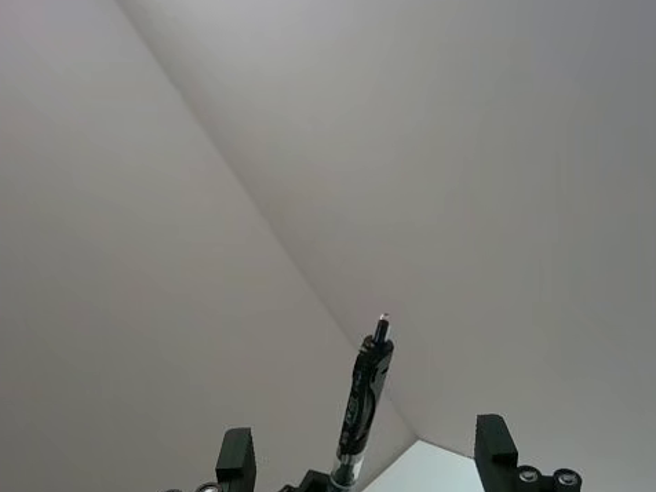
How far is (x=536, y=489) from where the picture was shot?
0.146 meters

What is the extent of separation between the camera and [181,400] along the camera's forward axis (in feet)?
2.587

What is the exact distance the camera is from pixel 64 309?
745 mm

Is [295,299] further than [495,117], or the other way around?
[295,299]

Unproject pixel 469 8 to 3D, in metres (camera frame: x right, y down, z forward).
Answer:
(0.086, -0.143, 0.333)

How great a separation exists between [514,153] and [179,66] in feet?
1.945

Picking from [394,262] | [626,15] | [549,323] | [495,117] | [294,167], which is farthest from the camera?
[294,167]

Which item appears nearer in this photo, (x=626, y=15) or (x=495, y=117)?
(x=626, y=15)

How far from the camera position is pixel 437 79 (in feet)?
1.276

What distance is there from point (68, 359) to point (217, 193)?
1.043 feet

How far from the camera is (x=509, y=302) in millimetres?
465

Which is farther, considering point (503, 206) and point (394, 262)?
point (394, 262)

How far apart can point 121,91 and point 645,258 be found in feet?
2.426

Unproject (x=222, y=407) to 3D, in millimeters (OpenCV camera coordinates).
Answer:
(-158, 243, 810)

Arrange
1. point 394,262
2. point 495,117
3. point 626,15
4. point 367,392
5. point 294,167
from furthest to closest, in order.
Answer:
1. point 294,167
2. point 394,262
3. point 495,117
4. point 626,15
5. point 367,392

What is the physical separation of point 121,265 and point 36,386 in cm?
19.4

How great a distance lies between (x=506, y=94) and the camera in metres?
0.345

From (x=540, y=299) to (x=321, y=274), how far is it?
439 mm

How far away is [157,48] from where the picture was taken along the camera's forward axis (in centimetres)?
85.1

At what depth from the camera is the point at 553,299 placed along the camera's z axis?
0.416 meters

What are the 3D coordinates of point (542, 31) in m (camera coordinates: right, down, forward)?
(0.118, -0.118, 0.299)

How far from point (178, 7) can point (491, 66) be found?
484 millimetres

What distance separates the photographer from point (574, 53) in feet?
0.952
